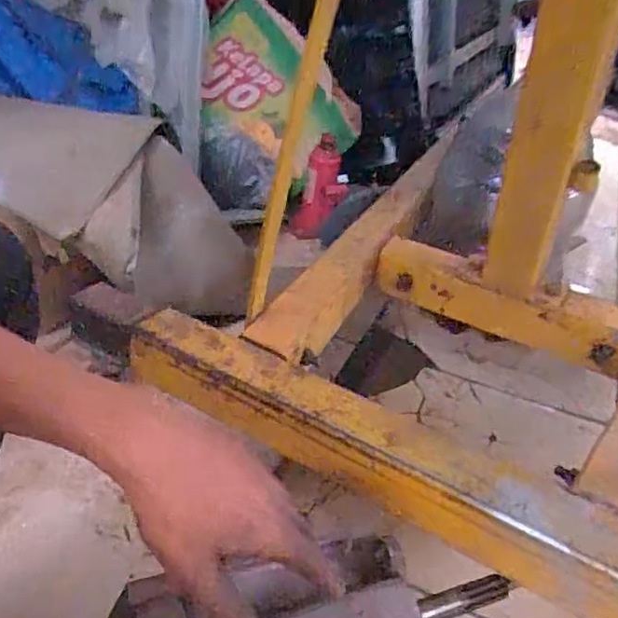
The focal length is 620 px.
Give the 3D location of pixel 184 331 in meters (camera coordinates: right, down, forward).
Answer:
(-0.154, 0.028, 0.747)

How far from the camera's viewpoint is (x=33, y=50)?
1114 mm

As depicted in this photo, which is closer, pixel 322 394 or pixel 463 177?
pixel 322 394

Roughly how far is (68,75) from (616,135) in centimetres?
195.8

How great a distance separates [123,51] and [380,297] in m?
0.67

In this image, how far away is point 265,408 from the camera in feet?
2.19

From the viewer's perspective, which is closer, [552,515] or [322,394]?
[552,515]

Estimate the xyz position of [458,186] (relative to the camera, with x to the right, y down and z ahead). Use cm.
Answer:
(23.9, -19.6, 102.9)

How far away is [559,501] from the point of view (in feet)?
1.93

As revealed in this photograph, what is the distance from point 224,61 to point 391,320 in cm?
70.9

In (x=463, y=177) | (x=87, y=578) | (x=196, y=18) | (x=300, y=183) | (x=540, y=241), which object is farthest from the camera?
(x=300, y=183)

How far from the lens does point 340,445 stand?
62.3 centimetres

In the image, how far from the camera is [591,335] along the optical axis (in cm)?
88.1

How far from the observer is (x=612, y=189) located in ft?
6.69

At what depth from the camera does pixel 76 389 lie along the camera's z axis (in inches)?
12.09

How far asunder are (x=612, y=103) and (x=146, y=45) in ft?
6.01

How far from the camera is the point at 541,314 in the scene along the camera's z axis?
90.3cm

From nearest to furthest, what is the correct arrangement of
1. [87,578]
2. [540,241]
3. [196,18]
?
[87,578]
[540,241]
[196,18]

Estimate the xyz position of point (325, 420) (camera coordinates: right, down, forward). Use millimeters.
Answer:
(16, 117, 640)

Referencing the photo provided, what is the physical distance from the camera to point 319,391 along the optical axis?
66.7 centimetres

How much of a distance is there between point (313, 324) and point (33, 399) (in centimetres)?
58.6

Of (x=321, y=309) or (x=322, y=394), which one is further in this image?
(x=321, y=309)

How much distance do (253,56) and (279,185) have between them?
75.9 centimetres
